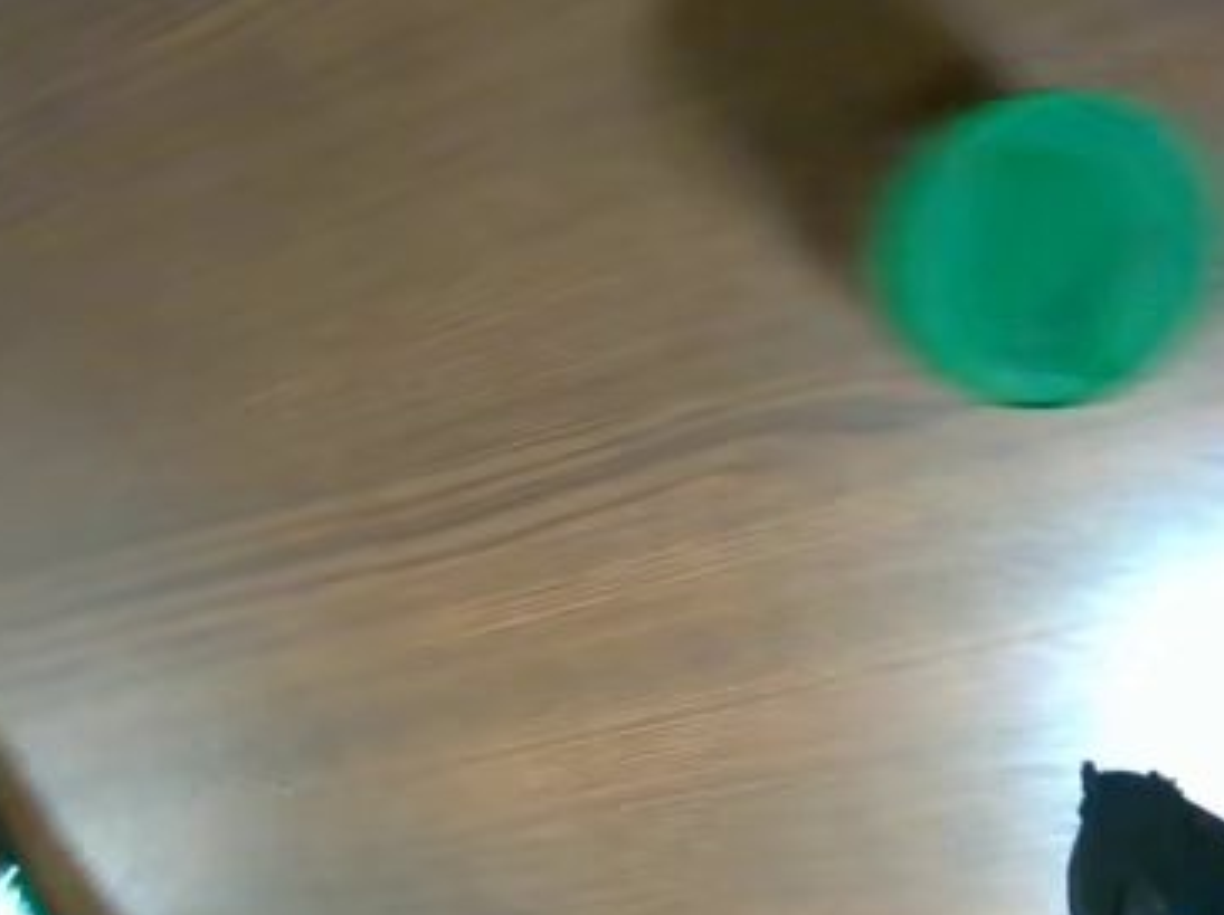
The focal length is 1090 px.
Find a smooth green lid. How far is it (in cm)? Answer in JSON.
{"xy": [1044, 229], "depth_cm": 22.1}
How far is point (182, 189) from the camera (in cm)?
33.8
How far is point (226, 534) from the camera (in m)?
0.363
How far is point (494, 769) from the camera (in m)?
0.367
